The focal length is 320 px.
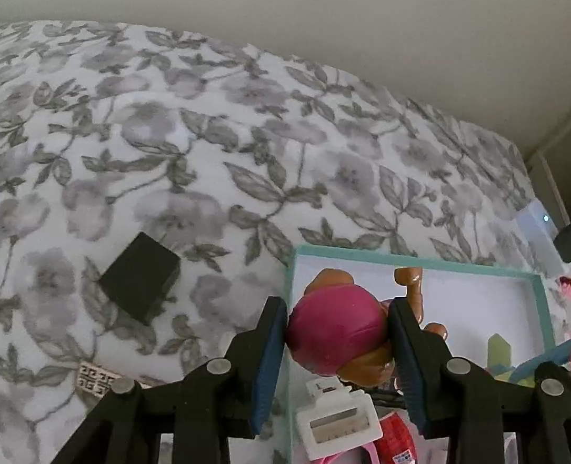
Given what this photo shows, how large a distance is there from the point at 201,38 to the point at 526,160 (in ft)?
2.131

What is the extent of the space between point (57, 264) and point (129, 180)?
9.8 centimetres

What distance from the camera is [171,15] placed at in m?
0.380

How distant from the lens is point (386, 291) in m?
0.265

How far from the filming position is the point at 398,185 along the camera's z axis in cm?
32.0

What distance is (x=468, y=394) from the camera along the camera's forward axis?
2.30 inches

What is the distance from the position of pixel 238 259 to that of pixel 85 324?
5.23 inches

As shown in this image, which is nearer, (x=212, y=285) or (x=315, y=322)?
(x=315, y=322)

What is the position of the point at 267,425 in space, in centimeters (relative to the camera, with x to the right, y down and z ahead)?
(-1.7, 13.4, 19.8)

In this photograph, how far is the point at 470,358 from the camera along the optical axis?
249 mm

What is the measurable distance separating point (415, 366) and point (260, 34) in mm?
464

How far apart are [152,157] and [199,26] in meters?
0.259

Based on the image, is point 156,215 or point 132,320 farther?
point 156,215

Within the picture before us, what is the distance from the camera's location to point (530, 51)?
345mm

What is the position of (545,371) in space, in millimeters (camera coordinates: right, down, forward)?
(169, 97, 149)

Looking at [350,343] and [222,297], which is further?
[222,297]

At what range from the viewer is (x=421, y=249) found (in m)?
0.302

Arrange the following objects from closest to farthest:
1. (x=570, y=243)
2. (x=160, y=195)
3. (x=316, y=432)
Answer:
1. (x=316, y=432)
2. (x=160, y=195)
3. (x=570, y=243)

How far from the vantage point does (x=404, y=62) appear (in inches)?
16.43

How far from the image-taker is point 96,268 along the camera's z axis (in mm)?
220

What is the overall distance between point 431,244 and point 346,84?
9.53 inches

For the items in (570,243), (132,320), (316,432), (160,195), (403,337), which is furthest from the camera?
(570,243)

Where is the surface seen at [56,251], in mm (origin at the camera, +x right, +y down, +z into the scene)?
(-189, 17, 216)
